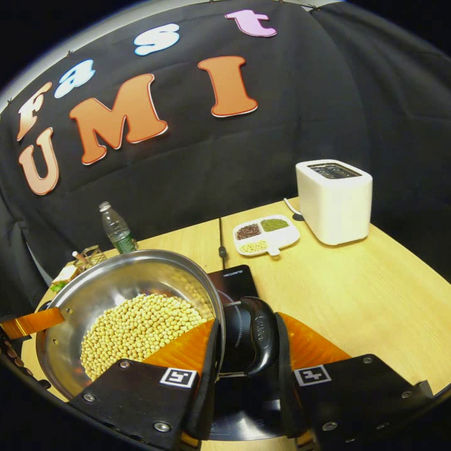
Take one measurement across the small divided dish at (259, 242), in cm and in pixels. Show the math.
Actual span ≈ 15.0 cm
Opposite edges: (235, 244), (297, 229)
Span in the image = √((297 − 235)² + (244 − 229)²) = 64 px
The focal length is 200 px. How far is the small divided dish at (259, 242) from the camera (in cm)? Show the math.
Depth = focal length × actual span ÷ span in the image = 200 × 15.0 ÷ 64 = 46.9 cm
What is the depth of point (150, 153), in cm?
55.8
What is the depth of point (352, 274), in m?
0.304
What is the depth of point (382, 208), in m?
0.672
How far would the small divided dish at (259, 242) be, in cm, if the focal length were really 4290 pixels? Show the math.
Depth = focal length × actual span ÷ span in the image = 4290 × 15.0 ÷ 64 = 1005.5 cm
